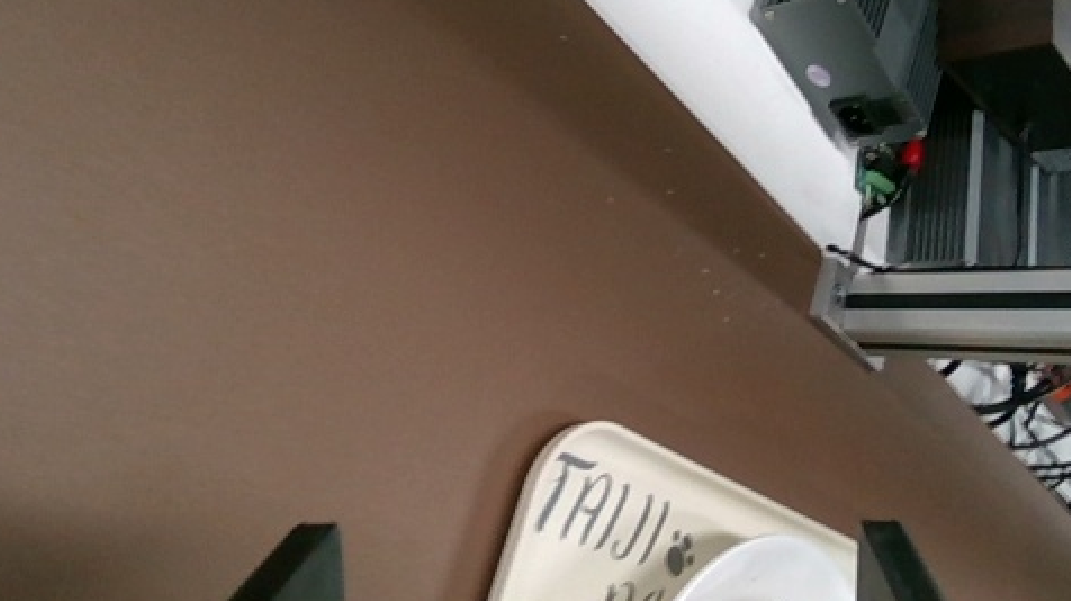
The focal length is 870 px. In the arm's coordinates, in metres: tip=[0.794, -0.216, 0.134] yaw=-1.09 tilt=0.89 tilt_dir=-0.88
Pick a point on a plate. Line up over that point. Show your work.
Plate: at (772, 595)
Going straight down, the gripper lands at: (256, 451)
Offset right in the image ≈ 0.243 m
Offset up in the image ≈ -0.107 m
Image right, in the arm's axes = (cos(yaw), sin(yaw)) = (cos(-1.09), sin(-1.09)) = (0.462, -0.887)
Image up, in the arm's axes = (-sin(yaw), cos(yaw)) = (0.887, 0.462)
Move = offset right × image right + offset up × image up = 0.243 × (0.462, -0.887) + (-0.107) × (0.887, 0.462) = (0.017, -0.265) m
New position = tip + move = (0.794, -0.216) + (0.017, -0.265) = (0.811, -0.481) m
Length of the move = √(0.017² + (-0.265)²) = 0.266 m
Lined up before the move (within 0.02 m)? 0.266 ≥ 0.02, so no
